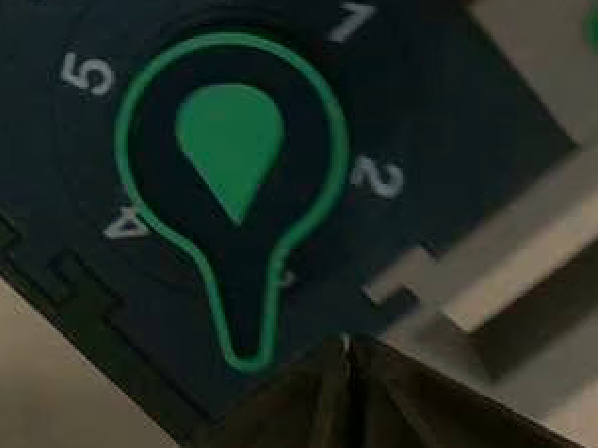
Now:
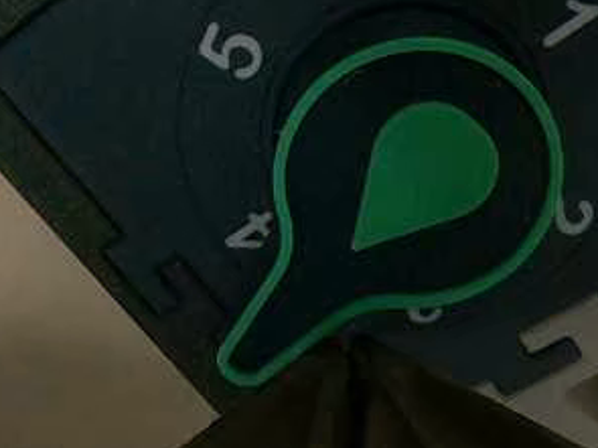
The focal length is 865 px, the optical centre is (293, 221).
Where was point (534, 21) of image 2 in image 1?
[319, 22]
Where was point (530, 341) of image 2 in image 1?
[371, 293]
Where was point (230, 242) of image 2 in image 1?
[109, 233]
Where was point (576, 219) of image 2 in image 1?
[387, 182]
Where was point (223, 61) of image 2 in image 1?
[82, 82]
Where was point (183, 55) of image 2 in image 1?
[50, 81]
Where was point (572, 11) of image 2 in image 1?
[348, 10]
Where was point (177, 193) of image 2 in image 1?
[61, 197]
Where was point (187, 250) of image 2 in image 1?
[76, 245]
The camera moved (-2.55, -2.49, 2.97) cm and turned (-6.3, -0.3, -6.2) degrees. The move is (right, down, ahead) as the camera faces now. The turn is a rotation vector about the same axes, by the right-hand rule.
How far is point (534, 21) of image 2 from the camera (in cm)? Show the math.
Match in image 1: (319, 22)
Lens distortion: small
Without the rotation = (319, 22) rotated by (6.3, 0.3, 6.2) degrees = (352, -77)
Shift in x = 352 - 534 = -182 px
Pixels from centre = 352 - 293 = 59 px
Depth = (focal length * move right - pixels from centre * move ahead) / shift = (865 * (-2.55) - 59 * 2.97) / (-182) = (-2205.75 - 175.23) / (-182) = -2380.98 / (-182) = 13.1 cm
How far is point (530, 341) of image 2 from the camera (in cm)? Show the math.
Match in image 1: (371, 293)
Lens distortion: small
Without the rotation = (371, 293) rotated by (6.3, 0.3, 6.2) degrees = (372, 206)
Shift in x = 372 - 530 = -158 px
Pixels from centre = 372 - 293 = 79 px
Depth = (focal length * move right - pixels from centre * move ahead) / shift = (865 * (-2.55) - 79 * 2.97) / (-158) = (-2205.75 - 234.63) / (-158) = -2440.38 / (-158) = 15.4 cm
